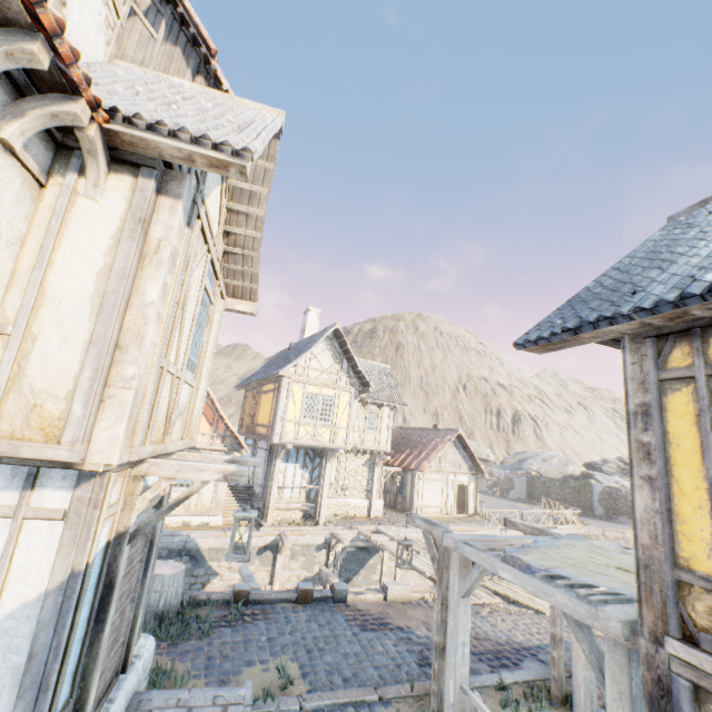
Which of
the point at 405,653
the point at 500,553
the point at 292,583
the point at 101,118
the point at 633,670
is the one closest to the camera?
the point at 101,118

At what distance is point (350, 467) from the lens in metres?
22.0

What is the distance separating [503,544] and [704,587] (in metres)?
3.29

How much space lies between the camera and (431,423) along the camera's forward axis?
235ft

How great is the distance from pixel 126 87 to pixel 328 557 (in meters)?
17.6

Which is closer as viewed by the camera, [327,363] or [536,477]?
[327,363]

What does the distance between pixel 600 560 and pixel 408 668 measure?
15.6 feet

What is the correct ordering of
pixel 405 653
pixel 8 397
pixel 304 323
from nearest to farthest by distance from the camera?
pixel 8 397 → pixel 405 653 → pixel 304 323

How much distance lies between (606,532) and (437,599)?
27331mm

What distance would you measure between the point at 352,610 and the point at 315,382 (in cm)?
992

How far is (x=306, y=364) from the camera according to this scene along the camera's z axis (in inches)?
690

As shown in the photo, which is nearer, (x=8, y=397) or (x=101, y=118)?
(x=8, y=397)

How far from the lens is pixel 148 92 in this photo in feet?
15.8

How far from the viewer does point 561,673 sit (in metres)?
6.94

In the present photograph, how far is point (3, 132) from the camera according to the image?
276 cm

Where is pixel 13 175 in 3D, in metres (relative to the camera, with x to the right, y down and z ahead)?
(-2.88, -1.52, 2.99)

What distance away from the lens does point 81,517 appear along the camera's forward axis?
3373 mm

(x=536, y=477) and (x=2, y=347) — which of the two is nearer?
(x=2, y=347)

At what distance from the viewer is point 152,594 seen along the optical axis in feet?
25.3

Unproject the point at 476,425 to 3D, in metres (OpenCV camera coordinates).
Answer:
(24.03, 13.84, 70.88)

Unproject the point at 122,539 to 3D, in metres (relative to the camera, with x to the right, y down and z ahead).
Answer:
(-2.59, 2.03, 3.96)

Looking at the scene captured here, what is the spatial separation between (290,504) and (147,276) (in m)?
17.1

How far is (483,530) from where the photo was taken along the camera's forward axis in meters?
21.6
